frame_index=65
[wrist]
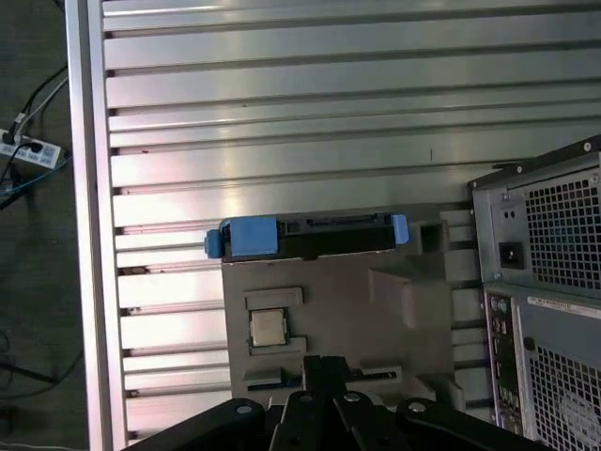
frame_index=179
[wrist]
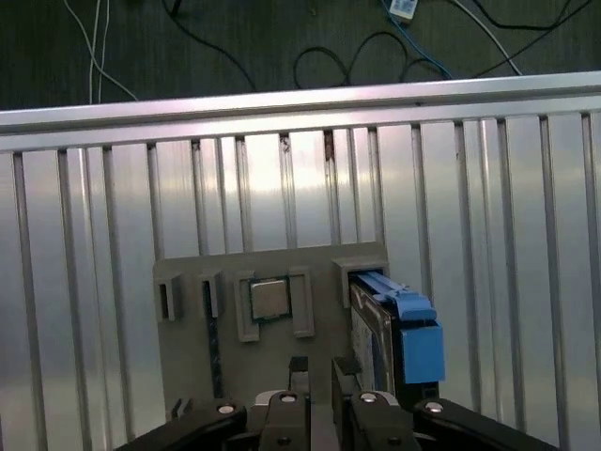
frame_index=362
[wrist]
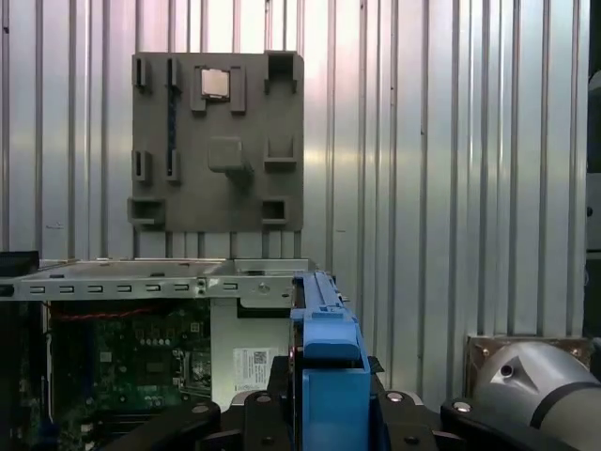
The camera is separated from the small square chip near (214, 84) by 18 inches.
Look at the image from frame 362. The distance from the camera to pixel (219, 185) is 18 inches.
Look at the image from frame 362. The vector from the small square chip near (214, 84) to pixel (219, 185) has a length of 5 inches.
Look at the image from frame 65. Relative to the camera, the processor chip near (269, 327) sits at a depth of 14 inches.
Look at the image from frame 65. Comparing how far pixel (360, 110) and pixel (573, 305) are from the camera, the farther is pixel (360, 110).
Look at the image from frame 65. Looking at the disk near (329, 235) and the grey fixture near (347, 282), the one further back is the grey fixture.
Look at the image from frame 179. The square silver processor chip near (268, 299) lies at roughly 13 inches from the camera.
